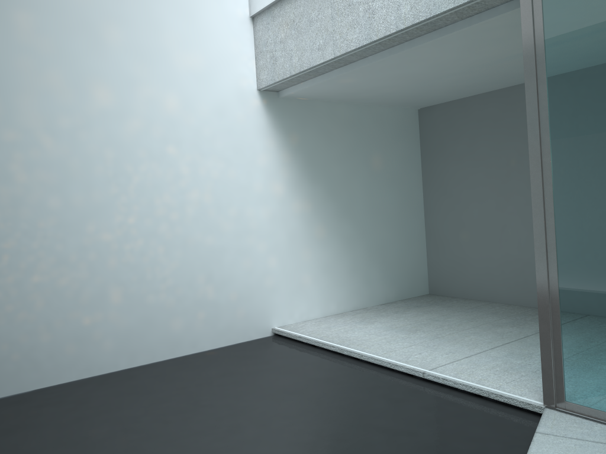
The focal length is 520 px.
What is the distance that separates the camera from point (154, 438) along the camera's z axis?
2.57m

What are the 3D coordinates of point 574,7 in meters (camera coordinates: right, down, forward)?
(1.20, -0.89, 2.32)

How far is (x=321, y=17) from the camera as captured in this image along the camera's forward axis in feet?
12.2

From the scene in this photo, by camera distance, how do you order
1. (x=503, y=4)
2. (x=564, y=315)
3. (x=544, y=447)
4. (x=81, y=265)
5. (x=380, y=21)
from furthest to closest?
(x=81, y=265)
(x=380, y=21)
(x=503, y=4)
(x=564, y=315)
(x=544, y=447)

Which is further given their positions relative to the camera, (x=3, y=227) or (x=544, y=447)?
(x=3, y=227)

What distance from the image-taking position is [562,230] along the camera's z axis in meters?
2.42

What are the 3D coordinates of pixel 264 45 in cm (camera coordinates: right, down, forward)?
(-32, -136, 434)

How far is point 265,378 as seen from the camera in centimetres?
338

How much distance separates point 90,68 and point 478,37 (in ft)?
8.58

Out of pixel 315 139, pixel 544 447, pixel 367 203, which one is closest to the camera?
pixel 544 447

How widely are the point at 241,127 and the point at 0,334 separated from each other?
2303 millimetres

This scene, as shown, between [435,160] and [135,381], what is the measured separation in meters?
3.62

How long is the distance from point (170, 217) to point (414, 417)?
2301 millimetres

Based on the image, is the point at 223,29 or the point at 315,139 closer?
the point at 223,29

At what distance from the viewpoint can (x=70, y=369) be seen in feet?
11.7

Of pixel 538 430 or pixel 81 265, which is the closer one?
pixel 538 430

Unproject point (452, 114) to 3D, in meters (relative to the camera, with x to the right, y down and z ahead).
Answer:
(1.51, -0.95, 5.29)

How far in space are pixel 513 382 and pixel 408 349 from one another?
86 centimetres

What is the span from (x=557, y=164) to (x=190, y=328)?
9.38ft

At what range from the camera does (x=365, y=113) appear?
5206 mm

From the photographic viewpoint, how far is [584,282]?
235 centimetres

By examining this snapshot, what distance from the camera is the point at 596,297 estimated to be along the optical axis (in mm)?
2313

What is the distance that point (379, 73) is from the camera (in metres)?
3.96
